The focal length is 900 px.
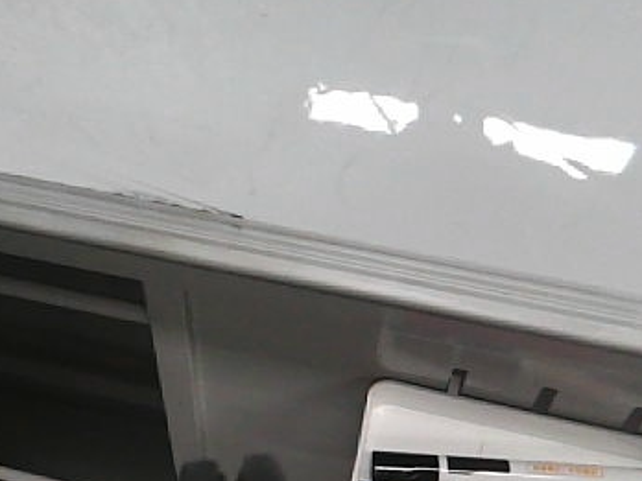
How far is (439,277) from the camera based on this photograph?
1.021 feet

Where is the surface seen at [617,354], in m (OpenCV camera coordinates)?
(0.097, 0.038, 0.311)

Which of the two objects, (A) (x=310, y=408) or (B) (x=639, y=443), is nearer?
(B) (x=639, y=443)

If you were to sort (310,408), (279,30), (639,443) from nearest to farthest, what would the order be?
1. (279,30)
2. (639,443)
3. (310,408)

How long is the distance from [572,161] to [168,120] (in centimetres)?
13.5

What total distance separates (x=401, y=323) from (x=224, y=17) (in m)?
0.124

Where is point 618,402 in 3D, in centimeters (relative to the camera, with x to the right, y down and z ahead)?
(13.0, 7.2, 41.3)

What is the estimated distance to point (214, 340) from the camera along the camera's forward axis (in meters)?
0.436

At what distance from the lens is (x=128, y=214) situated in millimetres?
321

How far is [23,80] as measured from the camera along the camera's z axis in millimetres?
319

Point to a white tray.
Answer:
[408,411]

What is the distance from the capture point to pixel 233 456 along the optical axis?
53.6 cm

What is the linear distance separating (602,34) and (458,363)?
0.573 feet

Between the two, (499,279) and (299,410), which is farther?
(299,410)

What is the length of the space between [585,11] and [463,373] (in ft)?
0.613

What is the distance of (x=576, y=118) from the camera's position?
11.69 inches

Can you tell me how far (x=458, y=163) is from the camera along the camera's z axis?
1.000ft

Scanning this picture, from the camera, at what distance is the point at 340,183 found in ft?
1.020
